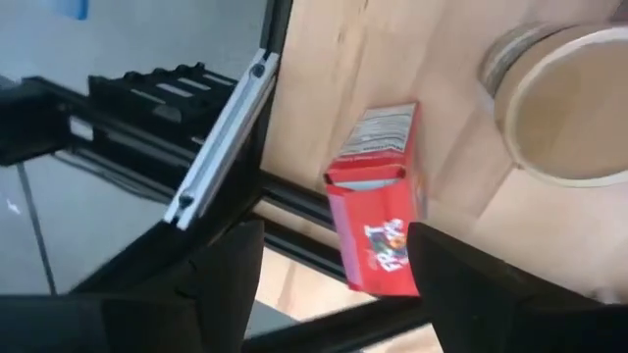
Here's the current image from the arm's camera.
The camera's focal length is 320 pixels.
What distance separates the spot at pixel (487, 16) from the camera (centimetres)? Around 19.6 centimetres.
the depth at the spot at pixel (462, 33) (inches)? 8.0 inches or so.
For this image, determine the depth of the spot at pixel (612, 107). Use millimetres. Its depth is about 107 millimetres.
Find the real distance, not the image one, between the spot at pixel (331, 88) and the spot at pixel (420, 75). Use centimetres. Straight line: 6.6 centimetres.
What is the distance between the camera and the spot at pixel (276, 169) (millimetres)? The depth is 300 millimetres.
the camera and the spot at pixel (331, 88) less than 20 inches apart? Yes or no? Yes
